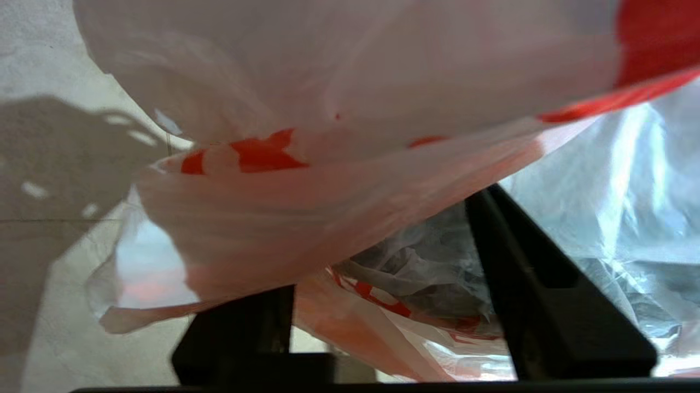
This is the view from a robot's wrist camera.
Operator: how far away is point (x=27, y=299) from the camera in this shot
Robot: Around 14.7 inches.
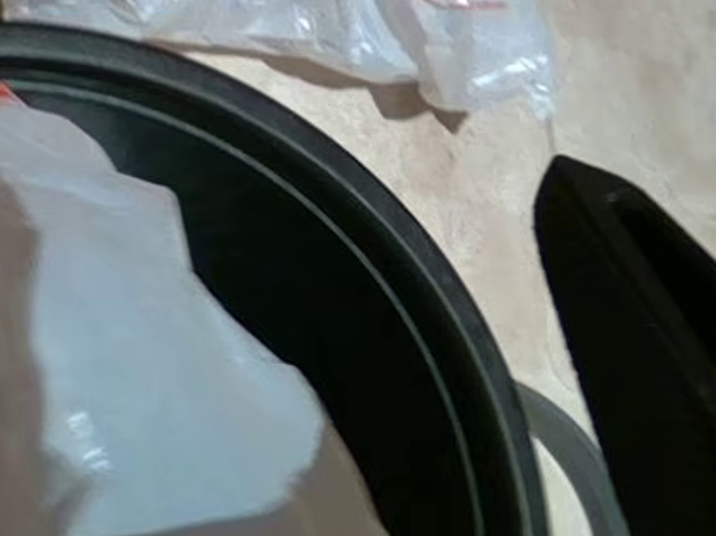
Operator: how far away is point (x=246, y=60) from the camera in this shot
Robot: Around 20.9 inches.
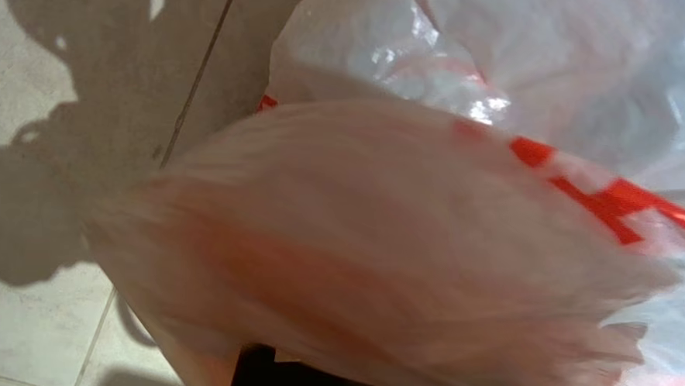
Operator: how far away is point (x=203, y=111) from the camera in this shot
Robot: Around 13.4 inches.
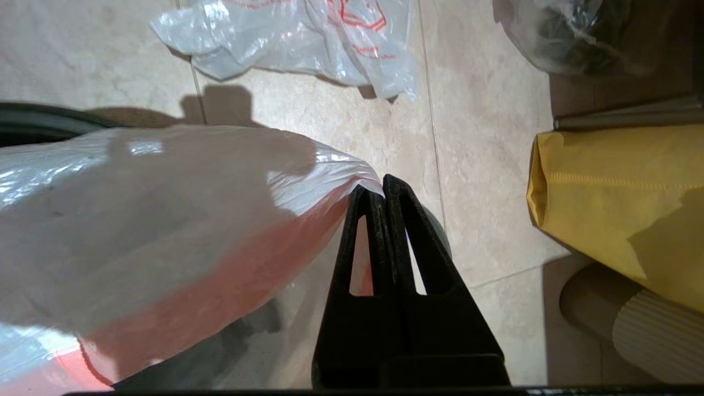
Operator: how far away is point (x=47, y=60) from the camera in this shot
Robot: Around 14.9 inches.
